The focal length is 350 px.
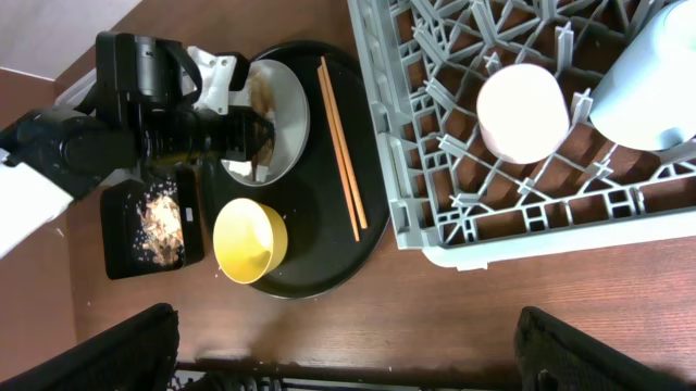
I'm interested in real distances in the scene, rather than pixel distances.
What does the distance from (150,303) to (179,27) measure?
0.543m

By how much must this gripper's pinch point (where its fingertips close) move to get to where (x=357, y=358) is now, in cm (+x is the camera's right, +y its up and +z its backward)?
(1.6, -17.9, -36.2)

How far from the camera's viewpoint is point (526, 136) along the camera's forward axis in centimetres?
27.1

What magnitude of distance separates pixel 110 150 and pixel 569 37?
0.384 metres

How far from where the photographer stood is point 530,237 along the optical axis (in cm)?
32.9

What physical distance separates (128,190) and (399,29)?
63.6 centimetres

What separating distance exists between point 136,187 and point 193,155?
0.431m

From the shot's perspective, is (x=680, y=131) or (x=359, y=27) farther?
(x=359, y=27)

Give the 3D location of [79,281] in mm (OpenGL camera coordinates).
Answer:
(-653, -216, -862)

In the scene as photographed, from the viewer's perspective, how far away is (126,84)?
1.033 feet

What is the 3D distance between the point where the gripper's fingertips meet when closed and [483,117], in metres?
0.234

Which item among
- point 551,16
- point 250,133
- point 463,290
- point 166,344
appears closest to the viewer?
point 166,344

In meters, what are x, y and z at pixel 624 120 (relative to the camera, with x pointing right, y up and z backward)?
(0.213, 0.057, -0.266)

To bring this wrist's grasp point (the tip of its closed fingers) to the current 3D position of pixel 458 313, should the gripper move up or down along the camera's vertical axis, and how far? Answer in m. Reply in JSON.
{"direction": "down", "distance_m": 0.098}

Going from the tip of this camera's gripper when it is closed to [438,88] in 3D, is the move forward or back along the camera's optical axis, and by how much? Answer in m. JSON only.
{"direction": "forward", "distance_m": 0.234}

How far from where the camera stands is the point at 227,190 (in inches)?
22.95

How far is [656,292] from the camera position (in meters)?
0.304

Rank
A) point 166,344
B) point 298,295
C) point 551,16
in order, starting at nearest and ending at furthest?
point 166,344 → point 551,16 → point 298,295

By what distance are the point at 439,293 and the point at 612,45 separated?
11.64 inches

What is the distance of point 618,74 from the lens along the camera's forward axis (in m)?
0.259

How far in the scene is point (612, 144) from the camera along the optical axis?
31.9 cm

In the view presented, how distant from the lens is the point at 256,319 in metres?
0.551

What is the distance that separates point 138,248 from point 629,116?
79.8 centimetres

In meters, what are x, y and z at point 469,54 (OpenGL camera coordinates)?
(0.134, 0.150, -0.377)

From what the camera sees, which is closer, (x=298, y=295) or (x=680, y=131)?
(x=680, y=131)

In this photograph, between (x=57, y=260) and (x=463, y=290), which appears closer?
(x=463, y=290)

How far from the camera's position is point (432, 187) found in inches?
15.51
